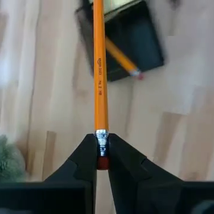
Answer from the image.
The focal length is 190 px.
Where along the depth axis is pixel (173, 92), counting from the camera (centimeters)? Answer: 34.1 cm
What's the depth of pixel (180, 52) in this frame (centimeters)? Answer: 33.6 cm
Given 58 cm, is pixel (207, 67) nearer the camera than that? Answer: Yes
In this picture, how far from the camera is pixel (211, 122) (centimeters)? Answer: 33.0 cm
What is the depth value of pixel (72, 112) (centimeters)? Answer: 38.8 cm
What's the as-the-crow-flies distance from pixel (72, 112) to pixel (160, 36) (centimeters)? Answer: 21.4 cm
